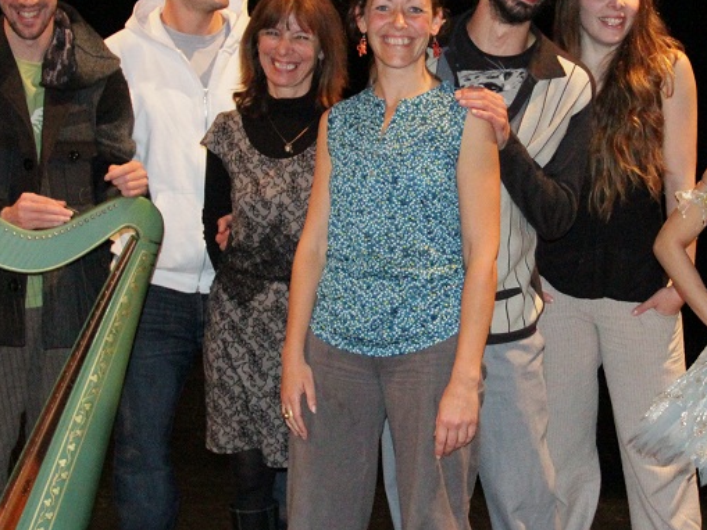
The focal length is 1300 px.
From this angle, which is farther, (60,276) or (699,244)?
(699,244)

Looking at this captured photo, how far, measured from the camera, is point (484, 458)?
239cm

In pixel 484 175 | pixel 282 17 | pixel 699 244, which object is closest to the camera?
pixel 484 175

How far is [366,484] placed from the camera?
2.29 m

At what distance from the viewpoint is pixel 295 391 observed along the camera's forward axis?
226 centimetres

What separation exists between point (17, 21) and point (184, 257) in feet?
2.02

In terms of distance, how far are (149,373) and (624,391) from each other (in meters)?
1.03

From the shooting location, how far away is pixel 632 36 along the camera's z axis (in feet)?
8.71

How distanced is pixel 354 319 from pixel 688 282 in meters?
0.67

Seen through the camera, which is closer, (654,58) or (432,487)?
(432,487)

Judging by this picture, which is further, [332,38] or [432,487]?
[332,38]

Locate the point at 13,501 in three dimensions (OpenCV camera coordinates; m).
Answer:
(-0.57, 0.40, 2.23)

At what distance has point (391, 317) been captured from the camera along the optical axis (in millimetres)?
2206

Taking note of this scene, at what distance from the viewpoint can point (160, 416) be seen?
114 inches

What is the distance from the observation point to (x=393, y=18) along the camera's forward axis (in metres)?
2.19

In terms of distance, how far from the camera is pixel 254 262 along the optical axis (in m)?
2.59

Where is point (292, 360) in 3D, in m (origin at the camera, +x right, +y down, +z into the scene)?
(-0.11, 0.17, 2.27)

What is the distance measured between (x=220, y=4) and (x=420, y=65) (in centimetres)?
86

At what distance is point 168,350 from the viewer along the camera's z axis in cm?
287

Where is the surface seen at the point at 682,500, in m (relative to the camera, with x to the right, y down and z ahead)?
(0.68, 0.49, 2.67)

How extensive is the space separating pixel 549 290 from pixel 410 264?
0.59 metres

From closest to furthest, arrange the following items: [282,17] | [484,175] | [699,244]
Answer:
[484,175] < [282,17] < [699,244]

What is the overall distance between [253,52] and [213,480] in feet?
5.78
